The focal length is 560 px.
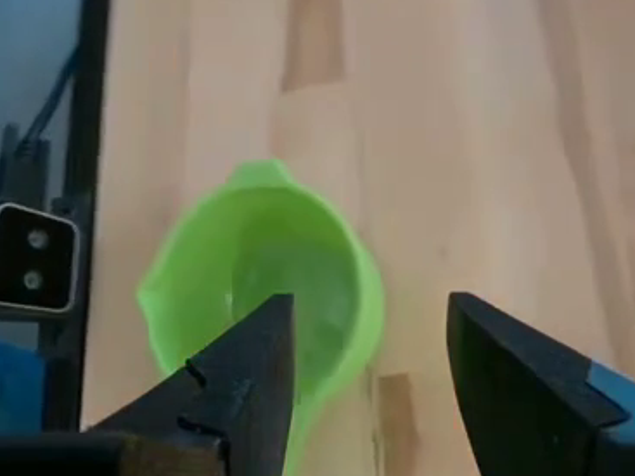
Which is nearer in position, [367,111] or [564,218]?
[564,218]

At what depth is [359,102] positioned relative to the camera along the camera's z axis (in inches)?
9.52

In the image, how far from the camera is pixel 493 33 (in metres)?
0.23

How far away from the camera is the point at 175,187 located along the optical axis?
0.873ft

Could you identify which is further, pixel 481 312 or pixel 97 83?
pixel 97 83

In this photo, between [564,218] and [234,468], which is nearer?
[234,468]

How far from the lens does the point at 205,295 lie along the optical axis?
0.718 ft

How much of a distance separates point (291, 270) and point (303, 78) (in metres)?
0.09

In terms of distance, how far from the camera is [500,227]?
8.23 inches

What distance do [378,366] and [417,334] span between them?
0.76 inches

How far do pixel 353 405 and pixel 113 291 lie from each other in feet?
0.41

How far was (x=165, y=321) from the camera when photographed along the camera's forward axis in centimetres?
20.0

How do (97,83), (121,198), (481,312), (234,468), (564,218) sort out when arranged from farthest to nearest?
(97,83) > (121,198) > (564,218) > (481,312) > (234,468)

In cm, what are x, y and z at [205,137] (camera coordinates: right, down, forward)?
(-5.4, -4.8, 26.7)

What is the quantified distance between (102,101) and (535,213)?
0.22 metres

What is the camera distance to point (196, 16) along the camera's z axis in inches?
11.28

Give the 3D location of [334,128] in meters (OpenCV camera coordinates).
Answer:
(0.008, -0.048, 0.243)

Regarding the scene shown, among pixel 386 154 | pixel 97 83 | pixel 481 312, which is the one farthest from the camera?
pixel 97 83

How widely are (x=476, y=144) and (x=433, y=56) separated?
45mm

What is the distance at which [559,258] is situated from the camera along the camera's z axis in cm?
19.9

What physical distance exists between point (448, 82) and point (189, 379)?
192 millimetres

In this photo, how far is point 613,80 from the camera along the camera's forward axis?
206 millimetres

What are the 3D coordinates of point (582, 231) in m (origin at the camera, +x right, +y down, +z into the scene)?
(0.095, -0.003, 0.198)
